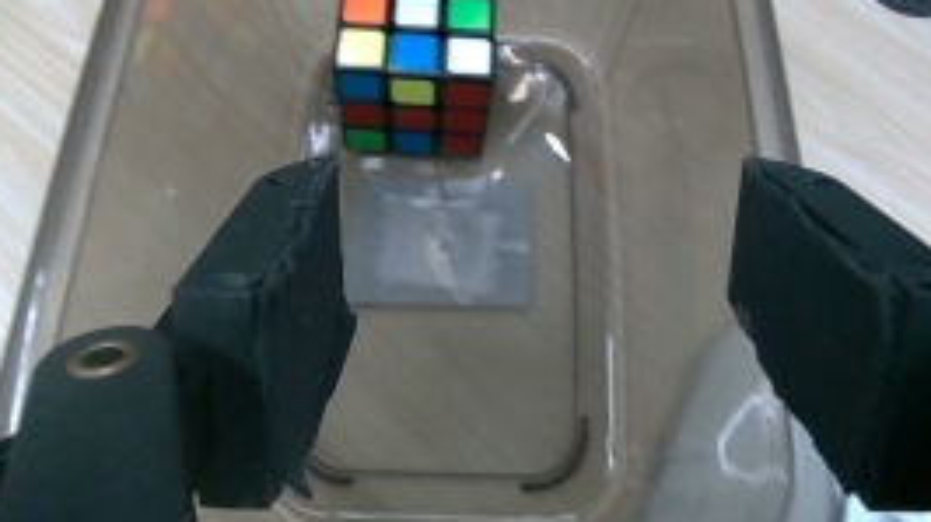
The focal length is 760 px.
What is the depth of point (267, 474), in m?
0.072
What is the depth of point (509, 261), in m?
0.294
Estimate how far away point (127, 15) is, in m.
0.186
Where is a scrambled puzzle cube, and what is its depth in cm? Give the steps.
Pixel: (414, 50)
Opposite edges: (338, 49), (495, 58)
Apparent size = sqrt((495 - 338)^2 + (58 - 49)^2) = 157 px
Physical size: about 5.4 cm
Distance from the camera = focal length * physical size / apparent size = 760 * 5.4 / 157 = 26.1 cm
